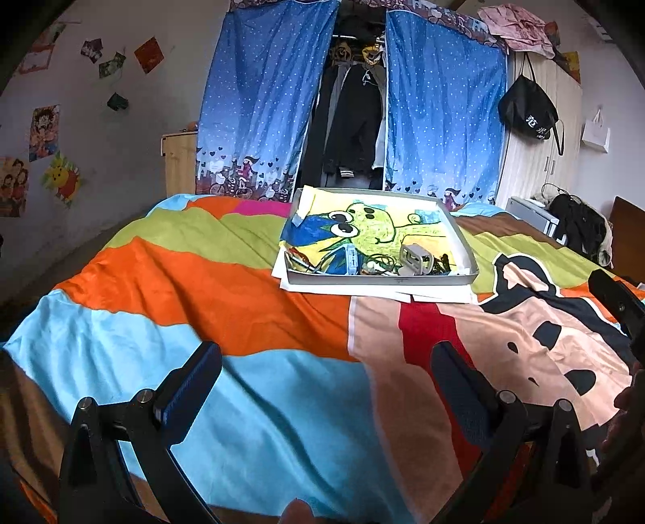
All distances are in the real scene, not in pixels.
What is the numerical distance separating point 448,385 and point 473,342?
32.9 cm

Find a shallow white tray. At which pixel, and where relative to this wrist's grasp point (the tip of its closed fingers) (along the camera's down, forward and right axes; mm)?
(468,252), offset (-73, 300, 287)

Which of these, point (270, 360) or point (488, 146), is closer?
point (270, 360)

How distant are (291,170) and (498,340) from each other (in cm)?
110.3

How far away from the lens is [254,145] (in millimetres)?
1082

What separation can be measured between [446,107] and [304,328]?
1231 mm

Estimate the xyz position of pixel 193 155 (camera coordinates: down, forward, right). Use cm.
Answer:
(-72.5, 126.5, -81.0)

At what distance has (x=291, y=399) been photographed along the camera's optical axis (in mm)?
223

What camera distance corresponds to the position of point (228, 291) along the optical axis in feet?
1.194

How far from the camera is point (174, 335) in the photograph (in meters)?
0.258

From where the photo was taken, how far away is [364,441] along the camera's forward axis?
19.6 cm

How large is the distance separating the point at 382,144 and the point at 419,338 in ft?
3.768

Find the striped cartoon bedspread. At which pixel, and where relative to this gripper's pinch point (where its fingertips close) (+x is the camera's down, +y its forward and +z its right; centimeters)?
[202,290], offset (-0.5, 22.8, -19.2)

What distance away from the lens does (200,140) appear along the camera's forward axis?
1048 mm

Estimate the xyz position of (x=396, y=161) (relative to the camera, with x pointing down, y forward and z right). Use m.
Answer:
(-0.522, 1.054, 0.346)

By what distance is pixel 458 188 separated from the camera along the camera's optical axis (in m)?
1.055

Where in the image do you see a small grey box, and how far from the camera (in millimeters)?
(417,258), 371 millimeters

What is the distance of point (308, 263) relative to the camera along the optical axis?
0.401 meters

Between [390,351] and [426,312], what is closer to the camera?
[390,351]

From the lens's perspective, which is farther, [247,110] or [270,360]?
[247,110]
